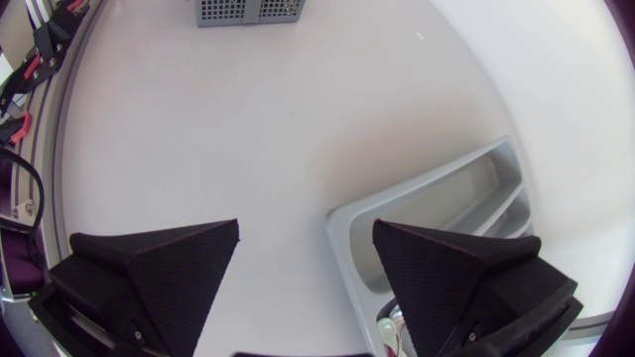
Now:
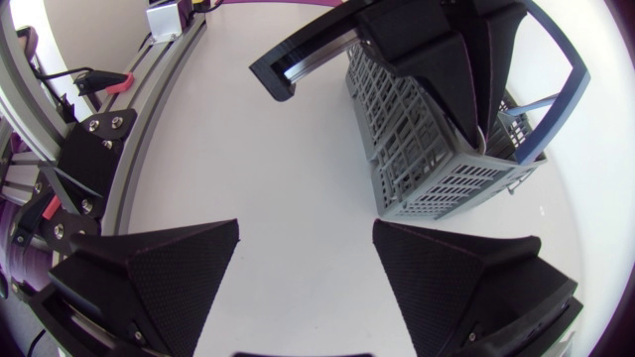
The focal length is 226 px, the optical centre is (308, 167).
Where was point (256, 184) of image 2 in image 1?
[158, 15]
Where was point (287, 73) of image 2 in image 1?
out of view
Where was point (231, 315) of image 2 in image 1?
[135, 71]
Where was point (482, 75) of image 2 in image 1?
out of view
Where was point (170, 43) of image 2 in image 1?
out of view
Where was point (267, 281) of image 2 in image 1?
[159, 48]
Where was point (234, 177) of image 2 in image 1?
[145, 16]
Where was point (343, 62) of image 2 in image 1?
out of view
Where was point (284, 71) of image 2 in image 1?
out of view
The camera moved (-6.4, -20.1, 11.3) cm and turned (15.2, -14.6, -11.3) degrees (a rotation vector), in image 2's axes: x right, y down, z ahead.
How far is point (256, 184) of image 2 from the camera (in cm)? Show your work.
Same point in image 1: (158, 15)
Lens distortion: too large to triangulate
Estimated depth ≈ 20.4 cm
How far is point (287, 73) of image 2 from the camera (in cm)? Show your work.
Same point in image 1: out of view, so can't triangulate
Estimated depth ≈ 8.4 cm
